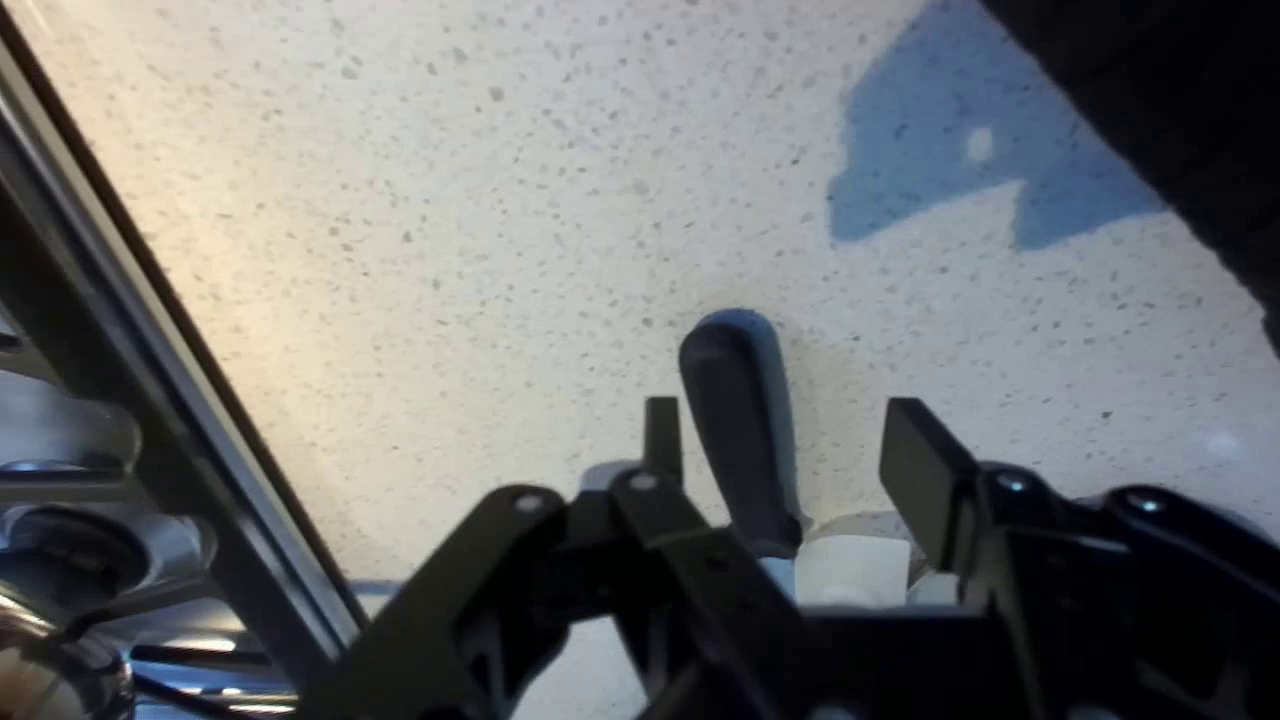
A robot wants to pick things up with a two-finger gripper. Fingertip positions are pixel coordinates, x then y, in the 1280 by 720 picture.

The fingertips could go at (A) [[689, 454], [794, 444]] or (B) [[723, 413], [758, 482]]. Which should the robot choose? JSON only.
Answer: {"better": "A", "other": "too_narrow"}

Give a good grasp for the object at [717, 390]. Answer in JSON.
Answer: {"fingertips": [[703, 492], [813, 468]]}

